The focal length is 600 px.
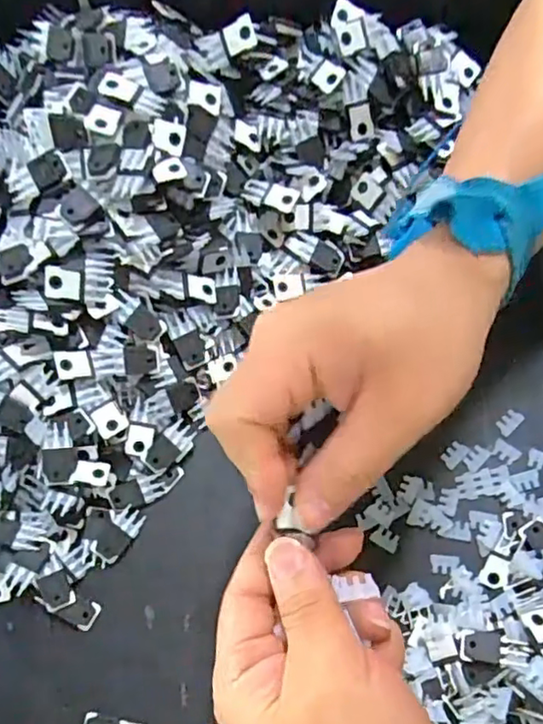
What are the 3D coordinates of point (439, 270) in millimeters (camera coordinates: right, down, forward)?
(62, -30, 233)

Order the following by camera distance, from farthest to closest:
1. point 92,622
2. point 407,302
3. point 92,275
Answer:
point 92,275 > point 92,622 > point 407,302

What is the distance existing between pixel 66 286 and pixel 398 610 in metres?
0.250

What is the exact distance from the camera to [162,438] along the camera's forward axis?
13.89 inches

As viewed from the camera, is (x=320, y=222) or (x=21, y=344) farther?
(x=320, y=222)

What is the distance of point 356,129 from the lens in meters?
0.411

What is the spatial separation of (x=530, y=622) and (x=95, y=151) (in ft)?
1.085

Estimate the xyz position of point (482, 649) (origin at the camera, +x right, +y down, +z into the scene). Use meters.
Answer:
(0.107, 0.144, 0.274)

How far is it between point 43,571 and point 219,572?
0.317 feet

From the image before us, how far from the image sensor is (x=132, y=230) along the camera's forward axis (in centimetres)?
35.8

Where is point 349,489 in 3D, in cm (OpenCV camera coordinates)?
(3.0, 4.9, 22.2)

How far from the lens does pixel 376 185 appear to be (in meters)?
0.408

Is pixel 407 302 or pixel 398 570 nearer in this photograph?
pixel 407 302

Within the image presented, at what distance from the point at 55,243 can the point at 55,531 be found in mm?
154

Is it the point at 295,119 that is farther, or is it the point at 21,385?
the point at 295,119

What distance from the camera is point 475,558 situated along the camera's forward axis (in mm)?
318

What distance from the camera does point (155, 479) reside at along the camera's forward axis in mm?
347

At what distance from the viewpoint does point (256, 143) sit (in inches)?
16.27

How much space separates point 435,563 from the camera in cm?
32.0

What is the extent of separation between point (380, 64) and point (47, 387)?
272mm

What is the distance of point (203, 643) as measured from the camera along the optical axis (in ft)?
1.024

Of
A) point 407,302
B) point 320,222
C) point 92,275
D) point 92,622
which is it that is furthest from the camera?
point 320,222

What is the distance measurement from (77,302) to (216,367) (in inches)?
3.28
